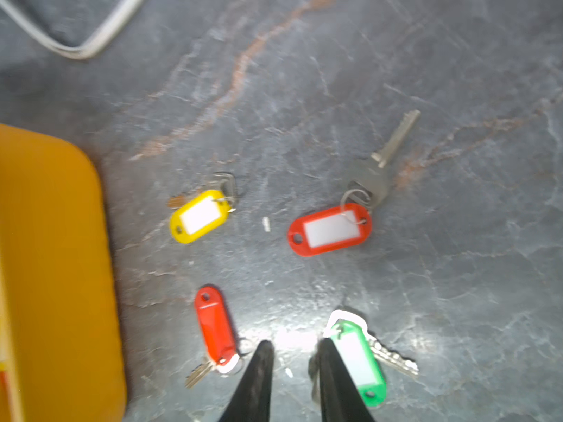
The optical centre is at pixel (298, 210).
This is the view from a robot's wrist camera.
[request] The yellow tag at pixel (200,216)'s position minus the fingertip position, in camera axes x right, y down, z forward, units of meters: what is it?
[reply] (-0.063, -0.047, 0.059)
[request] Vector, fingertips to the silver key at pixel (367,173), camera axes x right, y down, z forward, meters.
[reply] (0.038, -0.069, 0.033)
